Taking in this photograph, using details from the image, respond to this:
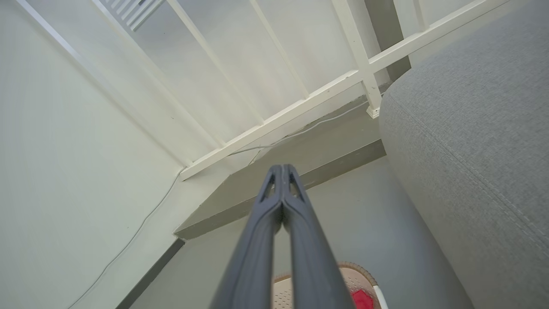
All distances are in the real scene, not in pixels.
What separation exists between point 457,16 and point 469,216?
2.139ft

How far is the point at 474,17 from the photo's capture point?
553 mm

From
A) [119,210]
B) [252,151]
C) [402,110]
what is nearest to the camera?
[402,110]

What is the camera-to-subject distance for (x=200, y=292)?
0.710 meters

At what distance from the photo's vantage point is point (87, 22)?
2.255 ft

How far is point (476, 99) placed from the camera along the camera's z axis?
0.226 m

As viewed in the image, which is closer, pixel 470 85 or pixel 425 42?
pixel 470 85

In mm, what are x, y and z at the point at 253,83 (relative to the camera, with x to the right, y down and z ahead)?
(-91, -319, 943)

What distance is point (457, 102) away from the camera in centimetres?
24.3

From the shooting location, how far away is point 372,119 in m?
0.730

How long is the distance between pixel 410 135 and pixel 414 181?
2.84 inches

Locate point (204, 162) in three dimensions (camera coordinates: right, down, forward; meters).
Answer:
(-0.291, 0.037, 0.882)

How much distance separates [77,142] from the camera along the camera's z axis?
713 millimetres

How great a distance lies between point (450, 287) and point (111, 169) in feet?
3.435

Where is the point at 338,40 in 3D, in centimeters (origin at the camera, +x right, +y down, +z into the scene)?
(26.0, -46.0, 83.8)

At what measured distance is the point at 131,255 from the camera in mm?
853

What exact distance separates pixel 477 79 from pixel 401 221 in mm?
374

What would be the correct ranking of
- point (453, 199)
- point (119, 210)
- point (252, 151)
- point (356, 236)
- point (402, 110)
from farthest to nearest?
point (252, 151), point (119, 210), point (356, 236), point (402, 110), point (453, 199)

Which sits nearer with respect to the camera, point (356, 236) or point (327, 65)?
point (356, 236)

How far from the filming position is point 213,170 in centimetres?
102.1

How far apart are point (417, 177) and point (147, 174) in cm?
91.7
